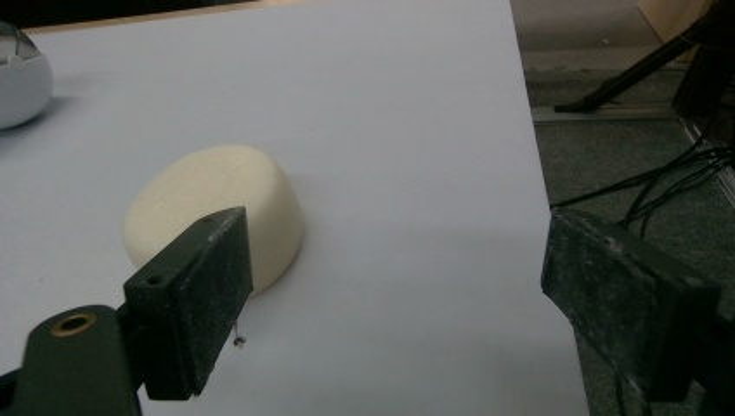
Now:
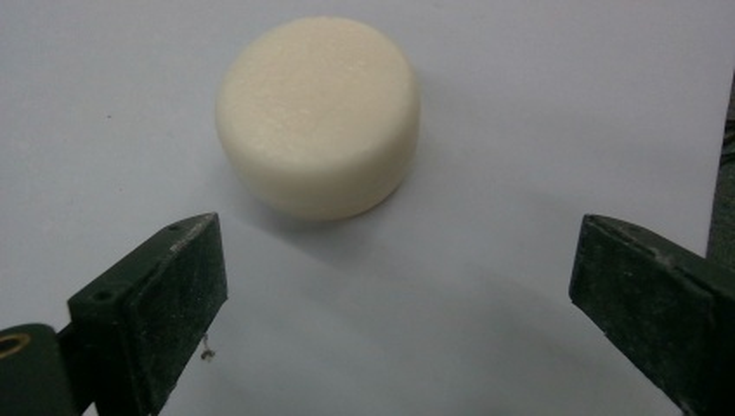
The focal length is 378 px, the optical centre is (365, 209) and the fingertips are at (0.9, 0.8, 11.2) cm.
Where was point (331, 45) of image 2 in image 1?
[212, 161]
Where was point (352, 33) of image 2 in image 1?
[228, 150]
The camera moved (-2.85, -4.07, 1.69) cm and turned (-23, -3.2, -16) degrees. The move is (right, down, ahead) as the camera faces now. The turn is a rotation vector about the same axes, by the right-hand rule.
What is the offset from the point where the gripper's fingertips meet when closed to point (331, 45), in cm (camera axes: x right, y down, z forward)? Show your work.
Match in image 1: (212, 161)
Lens distortion: small
Without the rotation = (212, 161) rotated by (23, 3.2, 16) degrees = (257, -53)
Disparity in y = -53 - 45 = -98 px
Pixels from centre = -53 - 209 = -262 px
Depth = (focal length * move down - pixels from centre * move ahead) / disparity = (378 * (-4.07) - (-262) * 1.69) / (-98) = (-1538.46 - (-442.78)) / (-98) = -1095.68 / (-98) = 11.2 cm
Right of the camera = (x - centre x) * depth / focal length = (331 - 365) * 11.2 / 378 = -1.0 cm
Down from the camera = (y - centre y) * depth / focal length = (45 - 209) * 11.2 / 378 = -4.9 cm
Offset = (right, down, depth) - fingertips = (-1.0, -4.9, 11.2) - (0.9, 0.8, 11.2) = (-1.9, -5.7, 0.0) cm
Would closing now pinch that exact spot? no
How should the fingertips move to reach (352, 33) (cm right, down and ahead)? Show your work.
Match in image 1: (228, 150)
Lens distortion: small
Without the rotation = (228, 150) rotated by (23, 3.2, 16) degrees = (277, -63)
Disparity in y = -63 - 33 = -96 px
Pixels from centre = -63 - 209 = -272 px
Depth = (focal length * move down - pixels from centre * move ahead) / disparity = (378 * (-4.07) - (-272) * 1.69) / (-96) = (-1538.46 - (-459.68)) / (-96) = -1078.78 / (-96) = 11.2 cm
Right of the camera = (x - centre x) * depth / focal length = (352 - 365) * 11.2 / 378 = -0.4 cm
Down from the camera = (y - centre y) * depth / focal length = (33 - 209) * 11.2 / 378 = -5.2 cm
Offset = (right, down, depth) - fingertips = (-0.4, -5.2, 11.2) - (0.9, 0.8, 11.2) = (-1.3, -6.0, 0.0) cm
Would closing now pinch that exact spot? no
